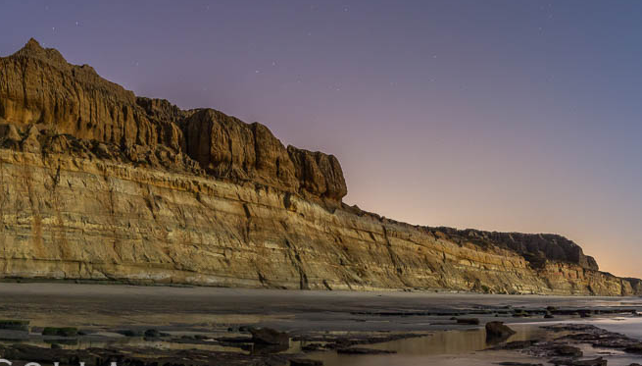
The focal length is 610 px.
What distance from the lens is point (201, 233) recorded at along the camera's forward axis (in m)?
54.5

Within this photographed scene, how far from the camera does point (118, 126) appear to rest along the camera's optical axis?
63859 mm

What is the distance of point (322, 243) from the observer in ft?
228

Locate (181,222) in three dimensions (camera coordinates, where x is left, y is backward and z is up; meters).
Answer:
(12.44, -53.90, -3.49)

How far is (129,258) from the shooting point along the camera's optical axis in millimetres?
47479

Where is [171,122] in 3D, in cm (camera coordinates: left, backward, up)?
(1851, -7389, 747)

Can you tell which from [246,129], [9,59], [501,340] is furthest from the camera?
[246,129]

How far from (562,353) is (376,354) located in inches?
149

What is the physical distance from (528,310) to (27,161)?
37.9m

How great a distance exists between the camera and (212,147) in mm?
71808

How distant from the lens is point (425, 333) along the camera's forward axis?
58.7ft

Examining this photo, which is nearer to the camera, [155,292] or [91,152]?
[155,292]

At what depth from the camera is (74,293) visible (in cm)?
3369

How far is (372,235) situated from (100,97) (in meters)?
37.6

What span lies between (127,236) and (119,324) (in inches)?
1349

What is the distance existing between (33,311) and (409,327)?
1210 centimetres

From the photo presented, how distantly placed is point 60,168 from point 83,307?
2896 cm

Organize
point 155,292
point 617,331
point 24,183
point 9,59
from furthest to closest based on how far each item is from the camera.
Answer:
point 9,59, point 24,183, point 155,292, point 617,331

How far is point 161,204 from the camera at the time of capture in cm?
5376

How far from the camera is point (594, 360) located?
35.7 feet

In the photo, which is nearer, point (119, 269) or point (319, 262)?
point (119, 269)

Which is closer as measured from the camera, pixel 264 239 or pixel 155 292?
pixel 155 292

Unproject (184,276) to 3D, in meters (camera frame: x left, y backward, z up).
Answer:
(11.23, -49.88, -7.63)
